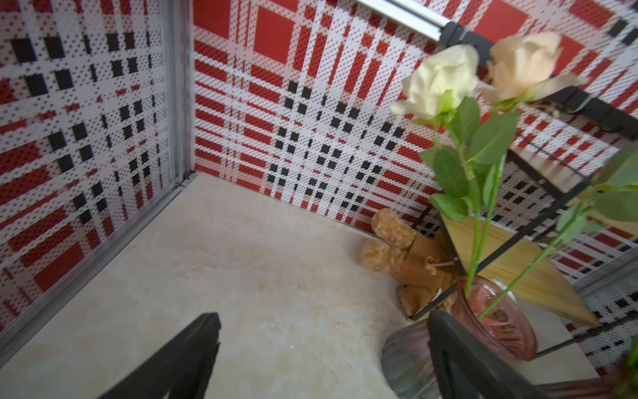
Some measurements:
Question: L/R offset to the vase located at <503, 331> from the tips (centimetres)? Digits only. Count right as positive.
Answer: +24.3

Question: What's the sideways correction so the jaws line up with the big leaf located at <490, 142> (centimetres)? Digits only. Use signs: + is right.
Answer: +15.6

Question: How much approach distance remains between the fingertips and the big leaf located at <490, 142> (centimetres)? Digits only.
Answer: 14.5

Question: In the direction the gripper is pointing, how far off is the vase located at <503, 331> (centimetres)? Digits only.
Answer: 12.8

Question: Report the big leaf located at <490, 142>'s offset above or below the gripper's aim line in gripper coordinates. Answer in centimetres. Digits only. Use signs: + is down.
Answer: -3.7

